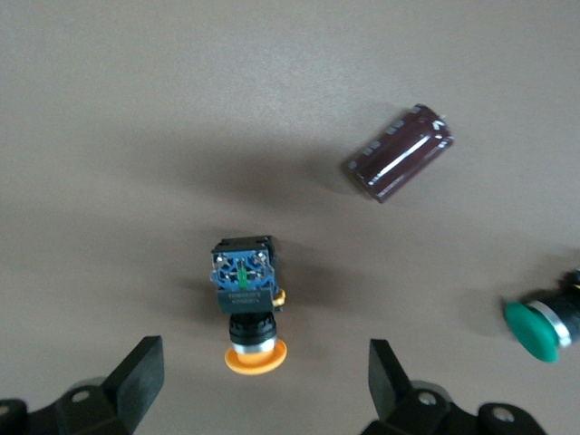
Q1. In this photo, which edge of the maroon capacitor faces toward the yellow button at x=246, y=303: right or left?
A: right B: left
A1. B

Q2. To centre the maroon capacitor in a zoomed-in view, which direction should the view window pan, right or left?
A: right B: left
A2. A

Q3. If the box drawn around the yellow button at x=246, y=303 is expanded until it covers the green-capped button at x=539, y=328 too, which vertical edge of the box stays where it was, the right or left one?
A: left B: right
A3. A

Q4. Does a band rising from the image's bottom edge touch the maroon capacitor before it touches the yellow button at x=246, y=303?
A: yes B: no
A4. B

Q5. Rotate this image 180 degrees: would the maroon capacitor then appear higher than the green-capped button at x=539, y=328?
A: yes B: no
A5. B

